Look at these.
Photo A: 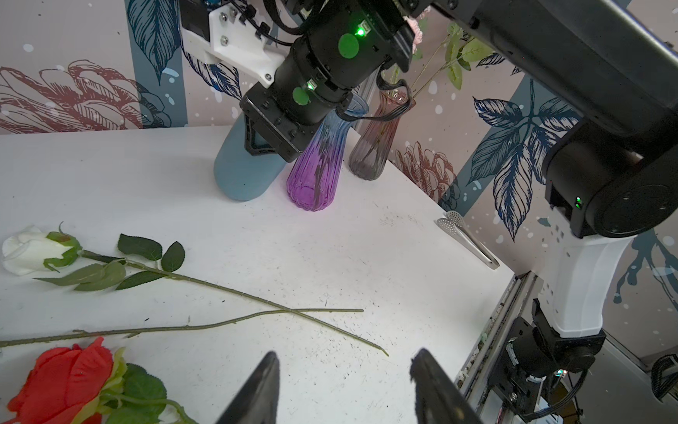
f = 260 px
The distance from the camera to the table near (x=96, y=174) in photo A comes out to 441 mm.
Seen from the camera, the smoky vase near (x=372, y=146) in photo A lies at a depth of 679 mm.
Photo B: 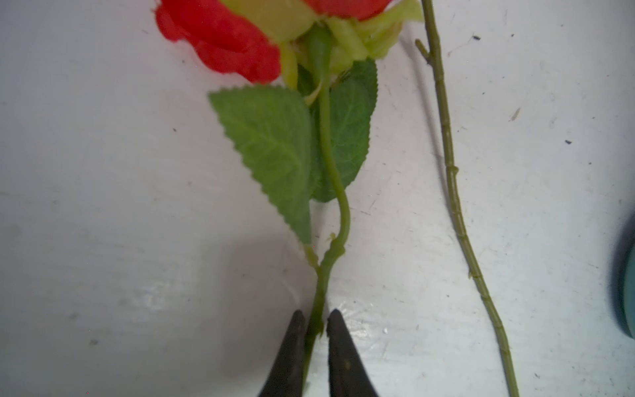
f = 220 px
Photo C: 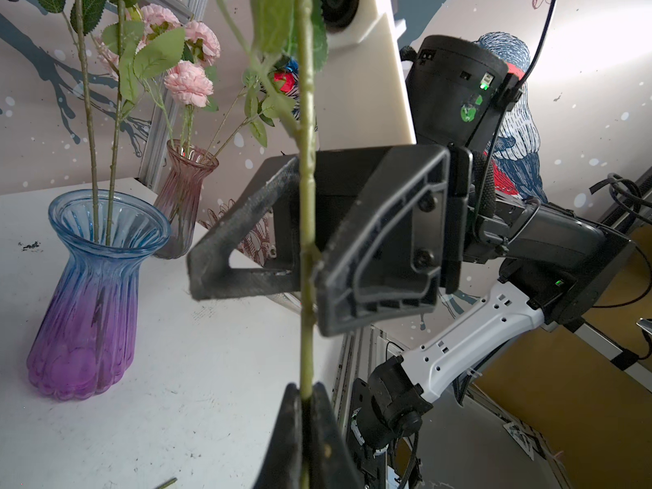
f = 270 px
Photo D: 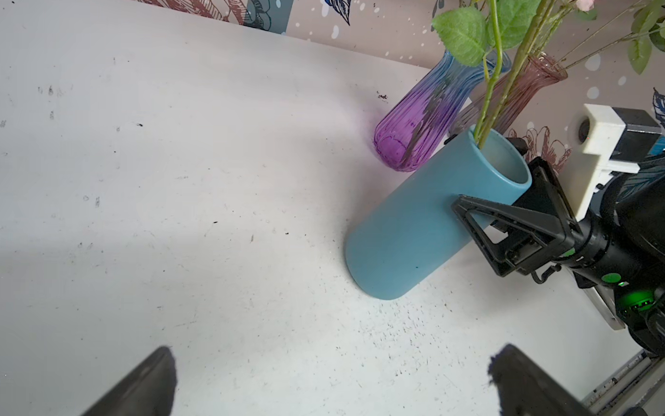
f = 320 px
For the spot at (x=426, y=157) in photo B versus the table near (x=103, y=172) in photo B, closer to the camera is the table near (x=103, y=172) in photo B.
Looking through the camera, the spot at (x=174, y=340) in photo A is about 318 mm away.
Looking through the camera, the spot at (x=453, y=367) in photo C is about 414 mm away.
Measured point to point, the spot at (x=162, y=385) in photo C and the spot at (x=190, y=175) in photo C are 332 mm apart.
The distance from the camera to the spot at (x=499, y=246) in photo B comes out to 125 mm.
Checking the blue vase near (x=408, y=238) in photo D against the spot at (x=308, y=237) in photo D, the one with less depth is the blue vase near (x=408, y=238) in photo D.
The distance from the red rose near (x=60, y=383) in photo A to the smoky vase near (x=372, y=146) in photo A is 629 mm.
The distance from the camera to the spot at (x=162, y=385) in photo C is 373 mm.
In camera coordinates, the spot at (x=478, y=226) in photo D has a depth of 284 mm.
